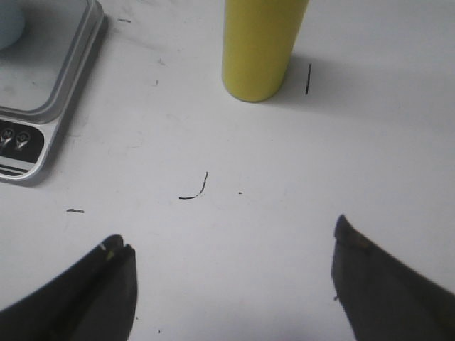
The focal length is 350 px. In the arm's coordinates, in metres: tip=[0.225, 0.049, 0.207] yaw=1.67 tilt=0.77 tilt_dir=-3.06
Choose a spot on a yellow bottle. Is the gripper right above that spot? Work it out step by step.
Yellow bottle: at (261, 28)
Where the gripper would land: (230, 293)
Error right in the image ≈ 0.025 m
Error up in the image ≈ 0.173 m
Image right, in the arm's axes = (cos(yaw), sin(yaw)) = (cos(1.67), sin(1.67)) = (-0.099, 0.995)
Image up, in the arm's axes = (-sin(yaw), cos(yaw)) = (-0.995, -0.099)
Move = error right · image right + error up · image up = 0.025 · (-0.099, 0.995) + 0.173 · (-0.995, -0.099) = (-0.175, 0.008) m
Goal = tip + move = (0.225, 0.049) + (-0.175, 0.008) = (0.050, 0.057) m
Length of the move = √((-0.175)² + 0.008²) = 0.175 m
Lined up (within 0.02 m)? 0.175 ≥ 0.02, so no
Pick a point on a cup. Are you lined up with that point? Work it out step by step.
Cup: at (11, 15)
Where the gripper would land: (230, 293)
Error right in the image ≈ -0.184 m
Error up in the image ≈ 0.220 m
Image right, in the arm's axes = (cos(yaw), sin(yaw)) = (cos(1.67), sin(1.67)) = (-0.099, 0.995)
Image up, in the arm's axes = (-sin(yaw), cos(yaw)) = (-0.995, -0.099)
Move = error right · image right + error up · image up = -0.184 · (-0.099, 0.995) + 0.220 · (-0.995, -0.099) = (-0.201, -0.205) m
Goal = tip + move = (0.225, 0.049) + (-0.201, -0.205) = (0.024, -0.156) m
Length of the move = √((-0.201)² + (-0.205)²) = 0.287 m
Lined up (within 0.02 m)? 0.287 ≥ 0.02, so no
